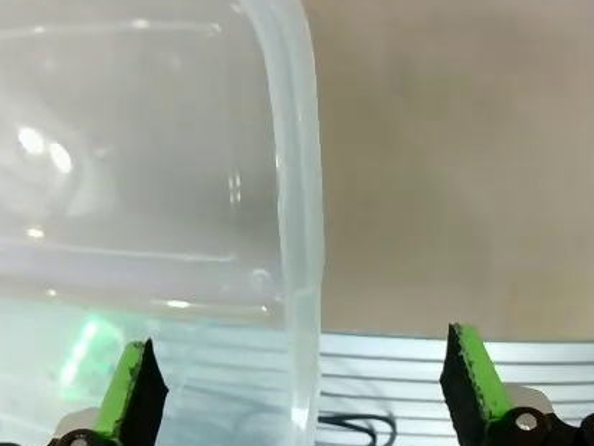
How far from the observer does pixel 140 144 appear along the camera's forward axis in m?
0.220

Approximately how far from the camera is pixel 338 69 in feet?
0.619

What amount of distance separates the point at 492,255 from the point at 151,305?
0.176 m

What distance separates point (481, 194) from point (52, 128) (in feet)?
0.631

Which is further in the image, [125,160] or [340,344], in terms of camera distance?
[340,344]

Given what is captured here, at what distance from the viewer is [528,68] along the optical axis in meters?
0.175

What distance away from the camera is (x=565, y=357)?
440mm

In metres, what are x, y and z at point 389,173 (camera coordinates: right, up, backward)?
(0.037, 0.020, -0.210)

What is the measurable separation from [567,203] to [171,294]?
19.7 centimetres

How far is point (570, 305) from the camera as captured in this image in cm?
23.1

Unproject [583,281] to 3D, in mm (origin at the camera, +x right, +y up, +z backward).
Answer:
(136, -28, -223)

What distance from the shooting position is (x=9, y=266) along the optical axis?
27.9cm

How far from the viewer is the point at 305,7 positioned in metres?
0.178

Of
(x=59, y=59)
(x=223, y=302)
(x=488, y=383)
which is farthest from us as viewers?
(x=223, y=302)

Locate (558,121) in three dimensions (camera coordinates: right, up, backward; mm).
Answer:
(102, 39, -184)

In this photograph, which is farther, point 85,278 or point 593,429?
point 85,278

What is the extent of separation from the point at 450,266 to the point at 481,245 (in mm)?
17

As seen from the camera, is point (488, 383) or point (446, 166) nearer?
point (488, 383)

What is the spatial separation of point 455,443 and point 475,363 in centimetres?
48.2

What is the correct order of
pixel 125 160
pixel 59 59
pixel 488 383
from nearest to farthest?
pixel 488 383, pixel 59 59, pixel 125 160

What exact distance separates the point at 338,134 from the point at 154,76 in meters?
0.078

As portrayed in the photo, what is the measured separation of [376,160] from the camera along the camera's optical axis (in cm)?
20.7

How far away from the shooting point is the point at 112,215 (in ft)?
0.798
